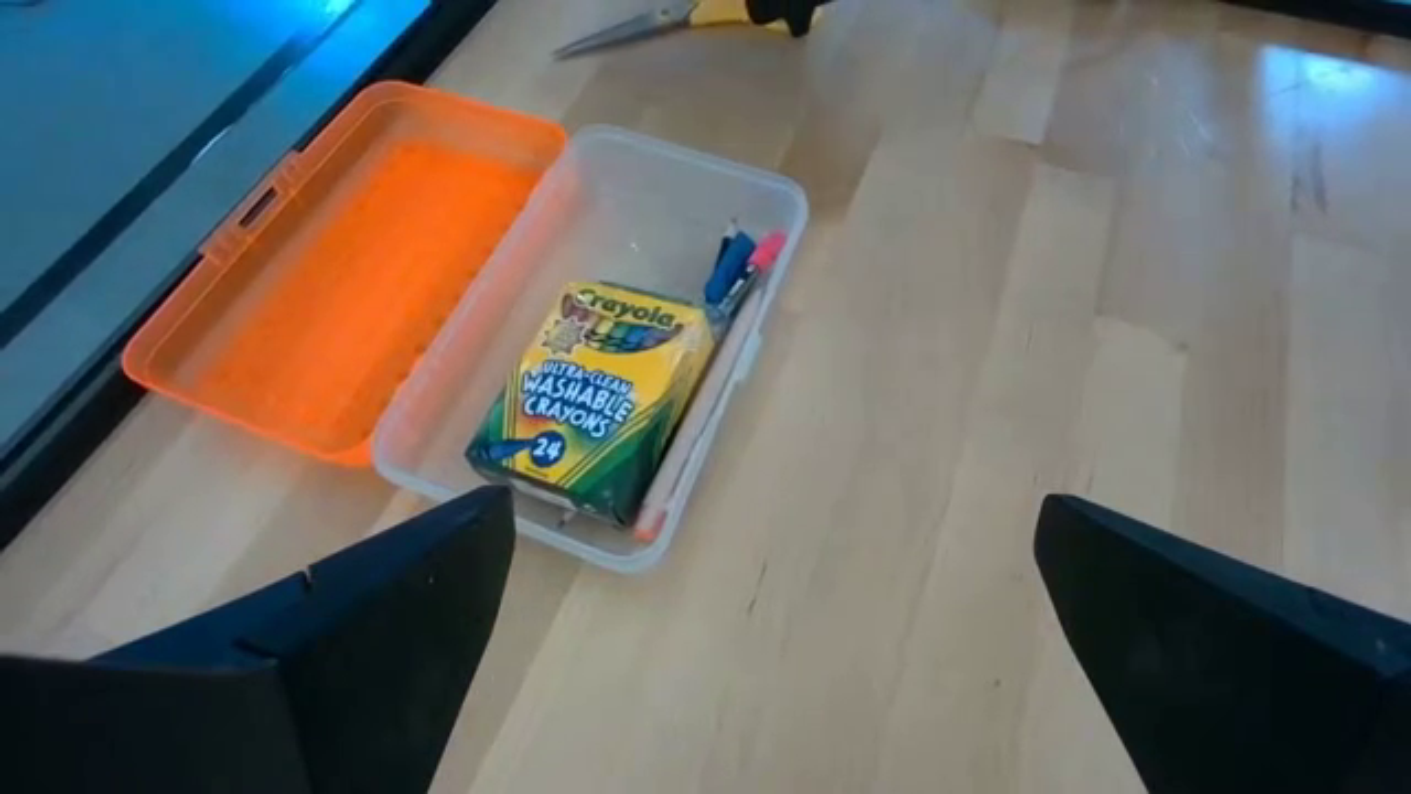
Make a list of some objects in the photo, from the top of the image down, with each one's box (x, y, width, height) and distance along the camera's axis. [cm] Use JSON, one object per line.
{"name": "blue pen", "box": [703, 232, 53, 72], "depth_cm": 36.3}
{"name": "yellow green crayon box", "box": [465, 282, 249, 243], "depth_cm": 30.1}

